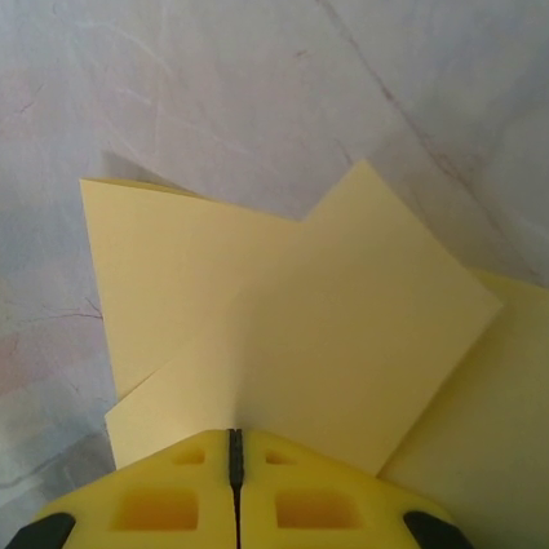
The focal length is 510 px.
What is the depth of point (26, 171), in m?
0.132
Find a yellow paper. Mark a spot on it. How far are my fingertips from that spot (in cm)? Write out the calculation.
Where the fingertips would meet: at (238, 458), depth ≈ 9.3 cm
Yellow paper: at (335, 349), depth ≈ 7.1 cm
Ahead = object depth - fingertip depth = 7.1 - 9.3 = -2.2 cm
Right of the fingertips ≈ 1.3 cm
Down from the fingertips ≈ -2.4 cm
Total distance = sqrt(ahead^2 + right^2 + down^2) = sqrt((-2.2)^2 + 1.3^2 + (-2.4)^2) = 3.5 cm
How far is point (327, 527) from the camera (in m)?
0.070
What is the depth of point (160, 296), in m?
0.098
